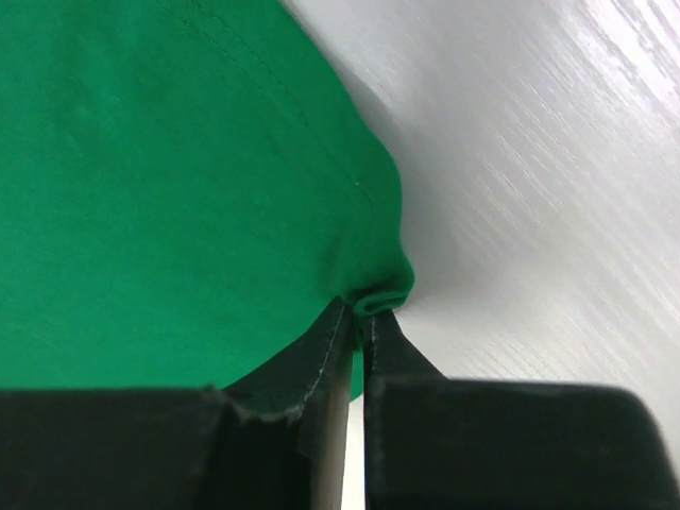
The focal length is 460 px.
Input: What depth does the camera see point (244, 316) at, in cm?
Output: 17.6
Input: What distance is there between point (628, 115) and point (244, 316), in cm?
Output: 13.9
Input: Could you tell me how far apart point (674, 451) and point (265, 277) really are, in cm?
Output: 15.5
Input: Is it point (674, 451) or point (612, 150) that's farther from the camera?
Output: point (674, 451)
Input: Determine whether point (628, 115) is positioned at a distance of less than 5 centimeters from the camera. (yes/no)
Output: no
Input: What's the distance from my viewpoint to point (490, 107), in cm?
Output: 10.5
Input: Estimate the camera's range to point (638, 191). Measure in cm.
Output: 10.6
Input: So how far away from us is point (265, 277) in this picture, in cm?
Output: 16.2
